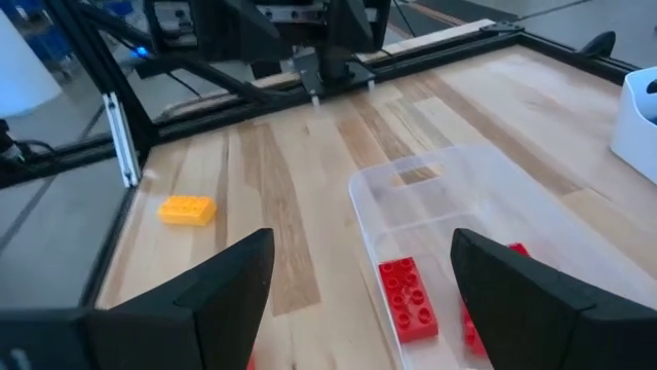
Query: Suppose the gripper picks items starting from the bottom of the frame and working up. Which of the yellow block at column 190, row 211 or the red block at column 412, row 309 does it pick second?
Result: The yellow block.
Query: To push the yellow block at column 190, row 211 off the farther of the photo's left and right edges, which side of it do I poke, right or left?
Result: Left.
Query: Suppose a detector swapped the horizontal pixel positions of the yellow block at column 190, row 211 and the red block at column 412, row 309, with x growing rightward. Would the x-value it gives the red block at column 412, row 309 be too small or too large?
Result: Too small.
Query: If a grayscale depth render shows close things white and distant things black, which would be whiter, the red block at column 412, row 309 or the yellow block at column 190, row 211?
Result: The red block.
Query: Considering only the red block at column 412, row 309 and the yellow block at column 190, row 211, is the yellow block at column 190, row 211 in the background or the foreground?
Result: The background.
